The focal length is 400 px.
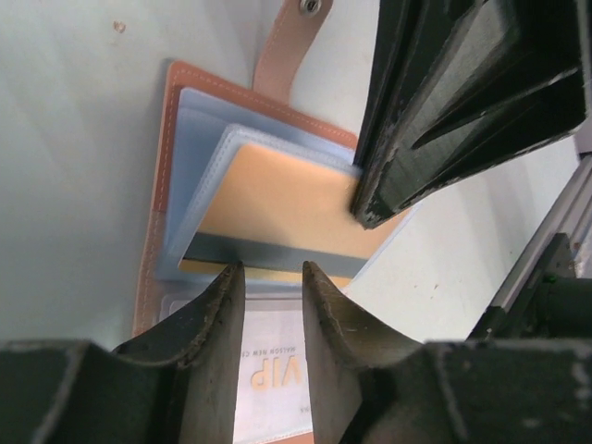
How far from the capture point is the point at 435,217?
0.28 metres

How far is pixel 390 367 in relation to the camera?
0.04m

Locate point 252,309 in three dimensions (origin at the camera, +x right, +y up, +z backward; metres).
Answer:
(-0.018, -0.037, -0.168)

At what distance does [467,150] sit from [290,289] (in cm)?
9.3

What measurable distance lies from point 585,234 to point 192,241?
544 millimetres

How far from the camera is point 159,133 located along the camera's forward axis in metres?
0.14

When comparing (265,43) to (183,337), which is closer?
(183,337)

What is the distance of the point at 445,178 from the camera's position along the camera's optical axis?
14.5 cm

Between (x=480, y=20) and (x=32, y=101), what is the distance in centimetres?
13.2

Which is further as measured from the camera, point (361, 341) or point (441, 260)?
point (441, 260)

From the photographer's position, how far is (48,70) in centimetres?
12.3

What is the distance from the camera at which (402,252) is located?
25.0 centimetres

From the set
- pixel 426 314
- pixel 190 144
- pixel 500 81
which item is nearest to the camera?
pixel 500 81

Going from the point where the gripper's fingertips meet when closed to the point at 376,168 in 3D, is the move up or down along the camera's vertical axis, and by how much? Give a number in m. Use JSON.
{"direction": "up", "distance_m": 0.036}

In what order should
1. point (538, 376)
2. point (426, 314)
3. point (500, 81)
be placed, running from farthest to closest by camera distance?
point (426, 314), point (500, 81), point (538, 376)

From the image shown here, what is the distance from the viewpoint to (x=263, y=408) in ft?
0.56

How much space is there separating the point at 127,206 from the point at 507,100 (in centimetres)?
12.8

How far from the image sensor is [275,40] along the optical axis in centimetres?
17.6

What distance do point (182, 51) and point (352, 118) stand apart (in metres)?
0.10

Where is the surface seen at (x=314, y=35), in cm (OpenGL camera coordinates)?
(0.8, 8.8, -18.7)

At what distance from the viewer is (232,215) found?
5.28 inches

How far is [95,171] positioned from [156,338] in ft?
0.26

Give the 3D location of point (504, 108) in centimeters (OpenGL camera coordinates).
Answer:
(6.8, 3.7, -13.3)

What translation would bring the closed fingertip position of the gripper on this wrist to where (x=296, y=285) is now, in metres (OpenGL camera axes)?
(0.009, -0.010, -0.028)

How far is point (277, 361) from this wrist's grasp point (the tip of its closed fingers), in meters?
0.05

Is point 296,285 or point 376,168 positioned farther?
point 296,285

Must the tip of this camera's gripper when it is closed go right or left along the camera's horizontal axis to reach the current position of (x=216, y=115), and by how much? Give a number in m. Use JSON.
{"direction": "left", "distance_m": 0.024}
